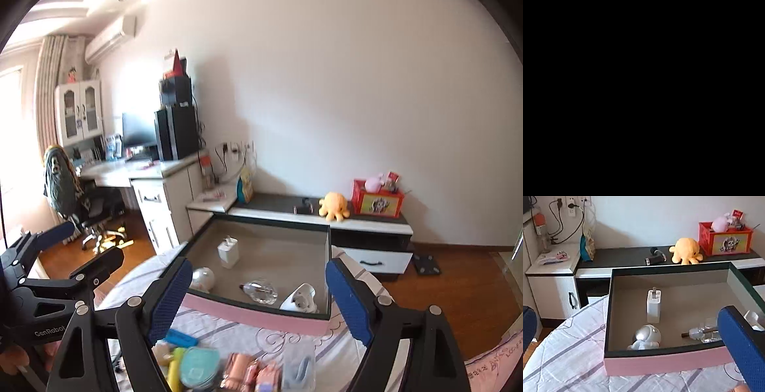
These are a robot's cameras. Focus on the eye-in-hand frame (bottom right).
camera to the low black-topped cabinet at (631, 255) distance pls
Approx. 137.1 cm
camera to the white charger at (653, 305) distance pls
Approx. 38.8 cm
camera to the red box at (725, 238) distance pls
Approx. 128.6 cm
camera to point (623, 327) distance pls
Approx. 39.9 cm
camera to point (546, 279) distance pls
Approx. 115.3 cm
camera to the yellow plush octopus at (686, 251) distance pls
Approx. 122.6 cm
